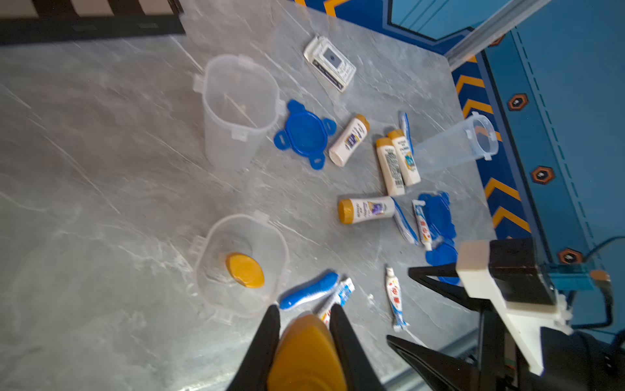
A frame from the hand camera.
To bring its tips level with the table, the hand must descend 24 cm.
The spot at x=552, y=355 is 25 cm above the table.
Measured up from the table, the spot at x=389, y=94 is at 0 cm.
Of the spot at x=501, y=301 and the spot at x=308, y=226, the spot at x=501, y=301 is higher.
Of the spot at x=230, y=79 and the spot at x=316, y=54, the spot at x=230, y=79 is higher.
